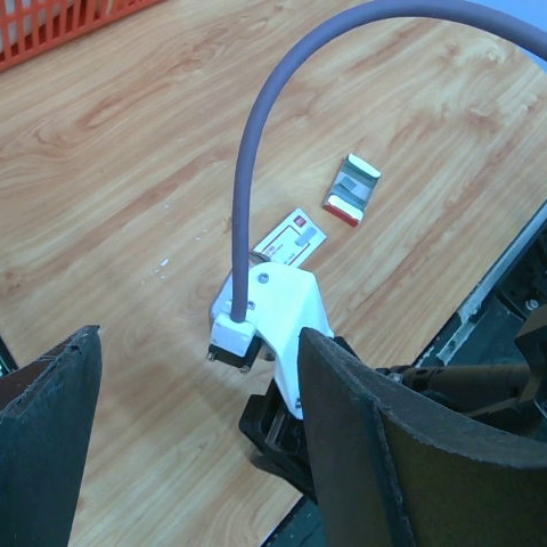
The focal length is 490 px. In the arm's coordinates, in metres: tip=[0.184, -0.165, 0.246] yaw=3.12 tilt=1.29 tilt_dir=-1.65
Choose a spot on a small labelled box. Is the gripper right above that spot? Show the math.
Small labelled box: at (356, 181)
Going straight down, the gripper lands at: (132, 423)
Error right in the picture ≈ 0.208 m
Error up in the picture ≈ 0.240 m
Picture right, in the arm's axes = (cos(yaw), sin(yaw)) = (cos(3.12), sin(3.12)) = (-1.000, 0.022)
Picture up, in the arm's axes = (-sin(yaw), cos(yaw)) = (-0.022, -1.000)
Move = error right · picture right + error up · picture up = 0.208 · (-1.000, 0.022) + 0.240 · (-0.022, -1.000) = (-0.213, -0.235) m
Goal = tip + move = (0.184, -0.165) + (-0.213, -0.235) = (-0.029, -0.400) m
Distance to move = √((-0.213)² + (-0.235)²) = 0.317 m
Lined up (within 0.02 m)? 0.317 ≥ 0.02, so no
